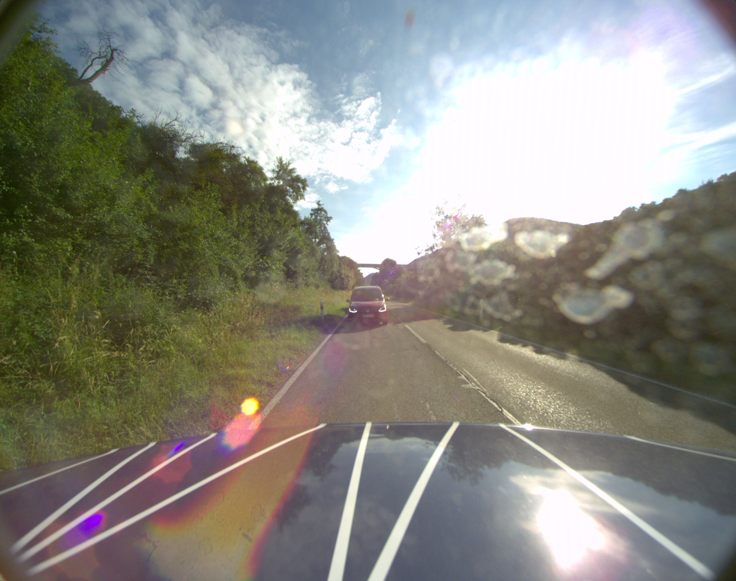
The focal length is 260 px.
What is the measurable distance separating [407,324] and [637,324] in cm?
764

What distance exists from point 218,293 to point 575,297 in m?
13.5

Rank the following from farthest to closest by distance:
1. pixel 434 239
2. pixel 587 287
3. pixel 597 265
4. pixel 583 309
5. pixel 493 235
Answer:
pixel 493 235
pixel 434 239
pixel 583 309
pixel 587 287
pixel 597 265

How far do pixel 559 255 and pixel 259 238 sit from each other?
586 inches

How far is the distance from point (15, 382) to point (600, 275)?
542 inches

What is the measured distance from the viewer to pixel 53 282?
498 cm

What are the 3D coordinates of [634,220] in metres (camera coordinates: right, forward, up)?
(7.86, 7.67, 2.16)

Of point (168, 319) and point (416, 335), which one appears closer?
point (168, 319)

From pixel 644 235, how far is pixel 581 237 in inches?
110

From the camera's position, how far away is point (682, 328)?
689 centimetres

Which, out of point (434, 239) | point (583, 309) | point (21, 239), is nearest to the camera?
point (21, 239)

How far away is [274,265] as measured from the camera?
15.3 m

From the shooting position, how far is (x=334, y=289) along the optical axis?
4116 cm

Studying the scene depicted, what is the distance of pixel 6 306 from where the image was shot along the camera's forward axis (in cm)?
378

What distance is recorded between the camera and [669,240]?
263 inches

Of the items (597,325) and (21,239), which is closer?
(21,239)

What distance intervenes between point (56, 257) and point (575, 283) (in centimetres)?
1544

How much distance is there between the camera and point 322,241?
36064mm

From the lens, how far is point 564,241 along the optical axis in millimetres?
10987

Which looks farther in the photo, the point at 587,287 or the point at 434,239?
the point at 434,239

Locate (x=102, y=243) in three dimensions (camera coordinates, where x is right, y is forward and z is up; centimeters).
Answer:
(-655, 633, 123)

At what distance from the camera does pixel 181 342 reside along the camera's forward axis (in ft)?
17.3

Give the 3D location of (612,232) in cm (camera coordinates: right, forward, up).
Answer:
(820, 871, 205)
